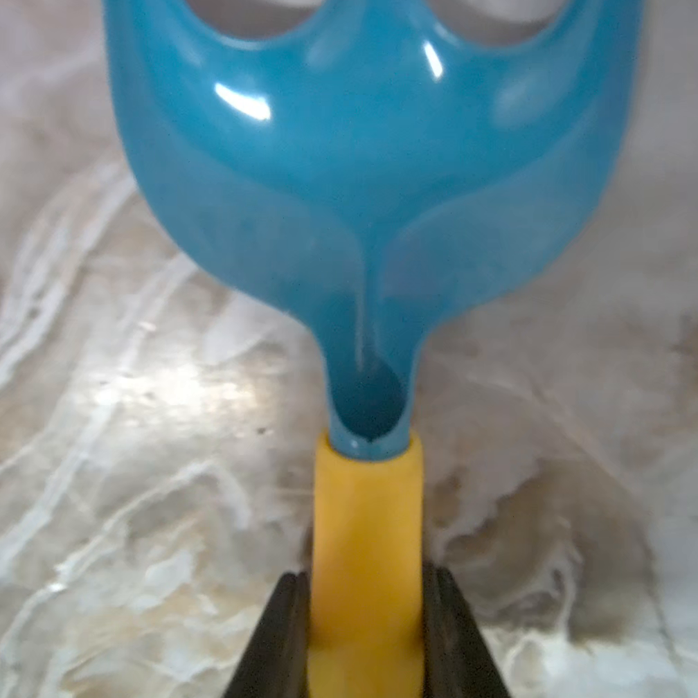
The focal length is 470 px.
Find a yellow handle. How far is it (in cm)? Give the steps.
Location: (365, 631)
Edge pixels: (311, 592), (421, 592)
Size in pixels = 421 - 311 = 110 px
Physical size ≈ 1.8 cm
Depth = focal length * physical size / size in pixels = 470 * 1.8 / 110 = 7.7 cm
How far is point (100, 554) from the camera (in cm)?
10.2
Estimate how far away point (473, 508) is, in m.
0.092
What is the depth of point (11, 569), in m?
0.105
